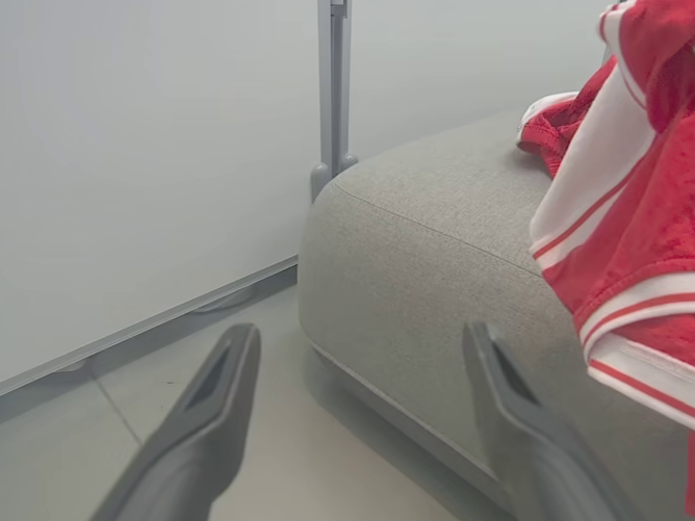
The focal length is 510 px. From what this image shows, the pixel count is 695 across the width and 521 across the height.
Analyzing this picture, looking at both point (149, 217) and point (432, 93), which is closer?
point (149, 217)

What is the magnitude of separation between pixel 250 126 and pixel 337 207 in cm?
26.8

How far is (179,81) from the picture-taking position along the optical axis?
0.65 m

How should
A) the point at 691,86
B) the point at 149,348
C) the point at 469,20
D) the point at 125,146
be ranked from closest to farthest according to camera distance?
the point at 691,86 → the point at 125,146 → the point at 149,348 → the point at 469,20

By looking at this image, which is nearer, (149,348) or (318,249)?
(318,249)

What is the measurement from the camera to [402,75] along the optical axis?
3.066ft

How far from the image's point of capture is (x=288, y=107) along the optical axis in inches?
31.01

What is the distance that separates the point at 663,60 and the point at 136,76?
22.99 inches

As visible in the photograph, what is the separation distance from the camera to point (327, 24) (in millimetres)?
771

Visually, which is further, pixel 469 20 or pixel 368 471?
pixel 469 20

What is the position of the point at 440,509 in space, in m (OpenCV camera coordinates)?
(0.108, 0.290, 0.581)

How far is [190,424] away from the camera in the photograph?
0.08 meters

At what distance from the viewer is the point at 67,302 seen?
2.194ft

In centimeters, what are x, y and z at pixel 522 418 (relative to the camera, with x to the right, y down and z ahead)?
(2.5, 2.3, 7.1)

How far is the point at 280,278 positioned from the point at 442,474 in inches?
19.49

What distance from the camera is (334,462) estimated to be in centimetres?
63.6

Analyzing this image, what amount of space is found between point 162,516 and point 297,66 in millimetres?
776

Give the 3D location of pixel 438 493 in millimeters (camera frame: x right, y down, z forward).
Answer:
(108, 279, 598)

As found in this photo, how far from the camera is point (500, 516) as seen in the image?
572mm

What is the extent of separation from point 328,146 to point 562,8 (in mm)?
775

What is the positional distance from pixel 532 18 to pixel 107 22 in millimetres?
943

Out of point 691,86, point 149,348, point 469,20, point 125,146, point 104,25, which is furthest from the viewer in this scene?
point 469,20

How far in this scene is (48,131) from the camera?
1.855 feet
